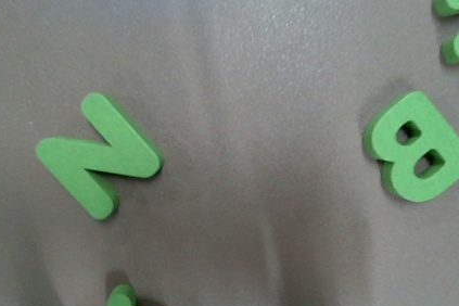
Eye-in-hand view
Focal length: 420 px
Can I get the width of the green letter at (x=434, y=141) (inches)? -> To fit around the green letter at (x=434, y=141), the fingers should spread 1.0 inches.
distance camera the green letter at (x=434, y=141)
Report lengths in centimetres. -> Seen from the camera, the green letter at (x=434, y=141) lies at a depth of 12.9 centimetres.
